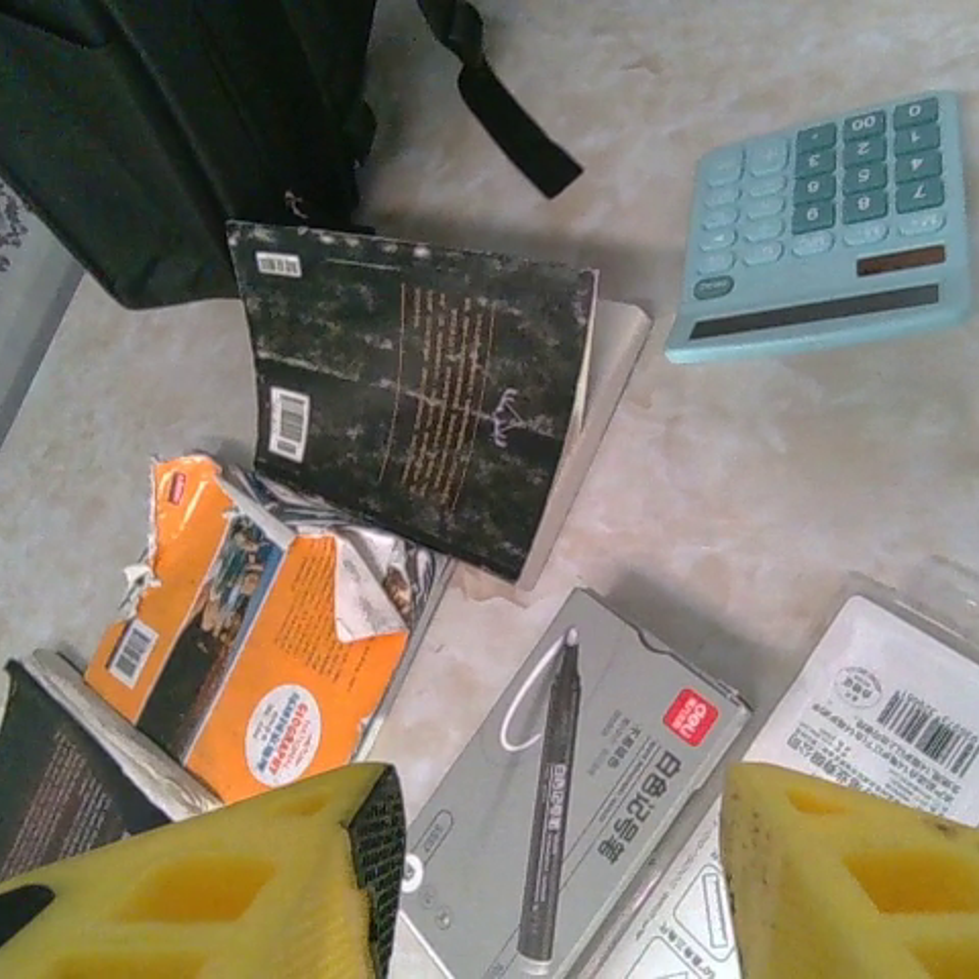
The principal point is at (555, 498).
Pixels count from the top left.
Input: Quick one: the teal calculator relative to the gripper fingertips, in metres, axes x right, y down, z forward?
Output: [0.118, -0.154, 0.252]
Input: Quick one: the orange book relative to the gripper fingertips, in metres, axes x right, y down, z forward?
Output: [-0.163, 0.047, 0.338]
